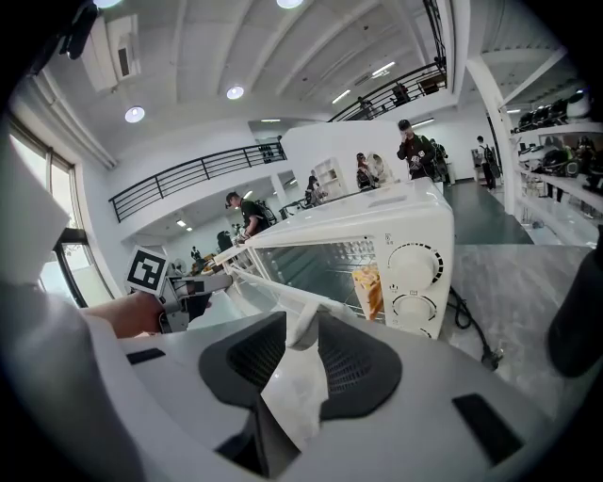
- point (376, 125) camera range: 2.55 meters
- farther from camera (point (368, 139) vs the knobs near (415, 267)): point (368, 139)
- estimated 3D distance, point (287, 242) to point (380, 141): 3.87 meters
